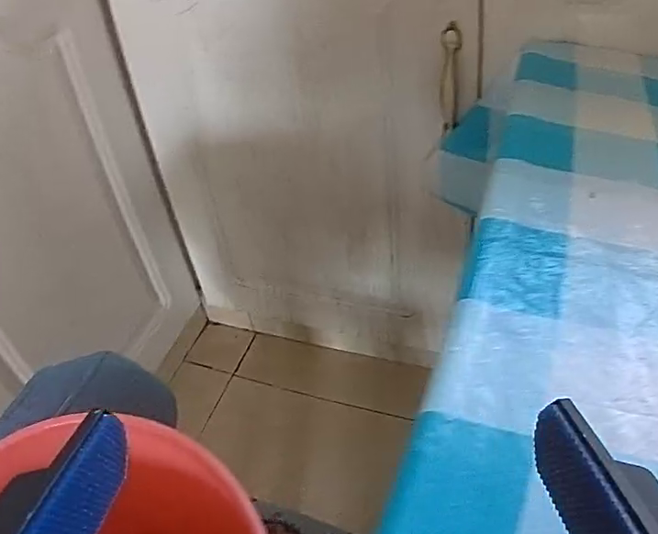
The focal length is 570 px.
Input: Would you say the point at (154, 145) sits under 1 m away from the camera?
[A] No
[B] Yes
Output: [B]
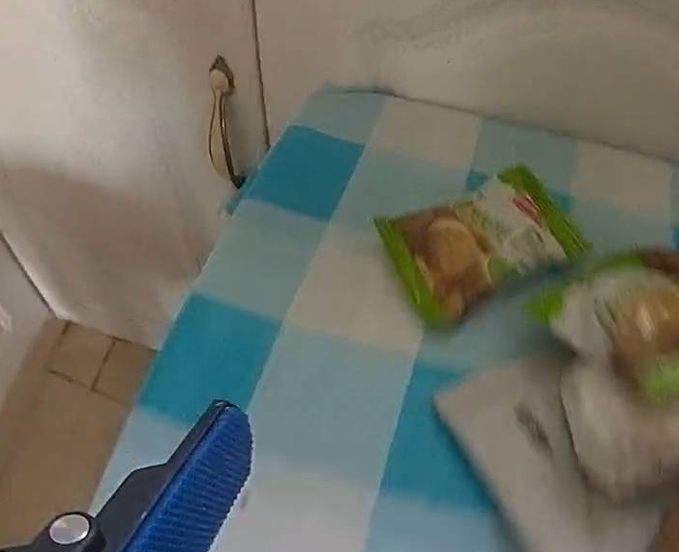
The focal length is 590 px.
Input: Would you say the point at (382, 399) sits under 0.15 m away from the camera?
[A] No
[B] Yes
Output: [A]
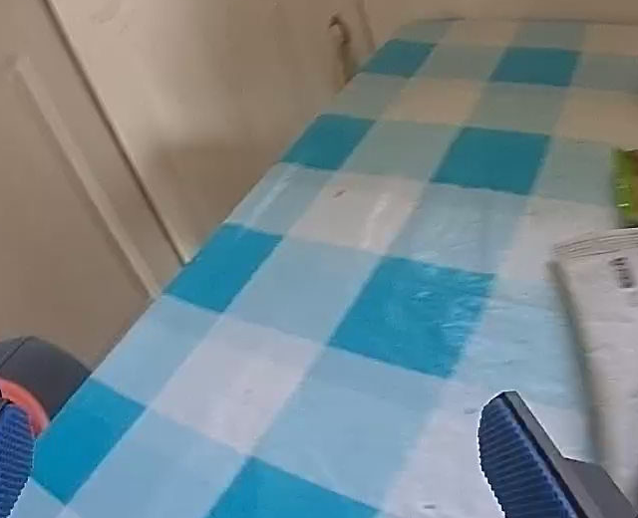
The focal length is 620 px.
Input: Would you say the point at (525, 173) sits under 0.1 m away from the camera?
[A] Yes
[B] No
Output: [B]
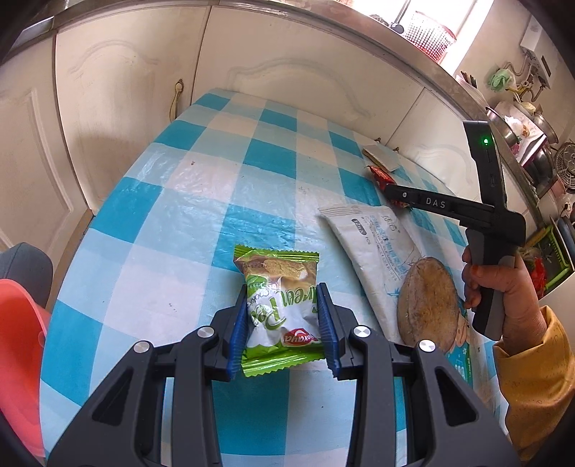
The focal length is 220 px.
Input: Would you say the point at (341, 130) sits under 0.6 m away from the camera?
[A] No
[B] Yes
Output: [B]
